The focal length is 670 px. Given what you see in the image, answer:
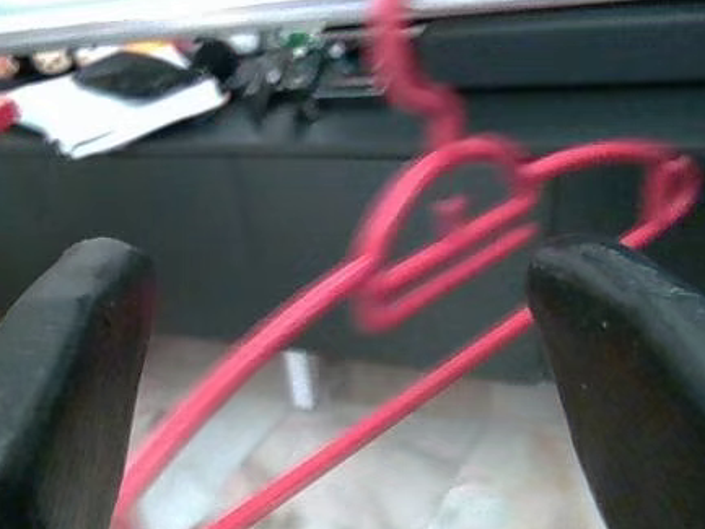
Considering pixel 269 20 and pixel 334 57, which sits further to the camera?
pixel 334 57

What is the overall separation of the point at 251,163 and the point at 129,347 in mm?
753

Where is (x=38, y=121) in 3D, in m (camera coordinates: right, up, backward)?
(-0.438, 0.199, -0.873)

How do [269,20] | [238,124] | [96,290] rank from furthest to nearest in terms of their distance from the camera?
[238,124], [269,20], [96,290]

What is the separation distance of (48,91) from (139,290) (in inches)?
36.40

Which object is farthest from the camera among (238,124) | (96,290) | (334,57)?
(334,57)

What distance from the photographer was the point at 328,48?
1.003m

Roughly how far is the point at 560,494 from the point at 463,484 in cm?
14.1

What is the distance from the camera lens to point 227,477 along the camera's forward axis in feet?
3.468

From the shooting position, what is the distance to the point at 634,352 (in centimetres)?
7.7

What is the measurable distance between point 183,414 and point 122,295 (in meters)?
0.147

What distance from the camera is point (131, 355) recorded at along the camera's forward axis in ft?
0.285

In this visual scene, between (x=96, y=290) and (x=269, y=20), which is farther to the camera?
(x=269, y=20)

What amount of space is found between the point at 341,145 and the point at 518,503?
0.599 meters

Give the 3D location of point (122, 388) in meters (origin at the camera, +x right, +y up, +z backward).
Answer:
(-0.029, -0.016, -0.083)

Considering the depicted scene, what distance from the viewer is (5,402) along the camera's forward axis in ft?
0.191

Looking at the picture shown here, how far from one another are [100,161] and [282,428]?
0.545 metres

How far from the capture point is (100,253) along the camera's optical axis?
86 mm

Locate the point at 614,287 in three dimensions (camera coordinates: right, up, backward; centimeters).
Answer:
(3.1, -0.3, -8.2)

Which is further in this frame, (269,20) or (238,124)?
(238,124)

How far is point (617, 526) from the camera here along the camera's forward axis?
8.6 centimetres

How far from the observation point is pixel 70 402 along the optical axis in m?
0.062

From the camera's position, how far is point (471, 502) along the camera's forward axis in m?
1.009
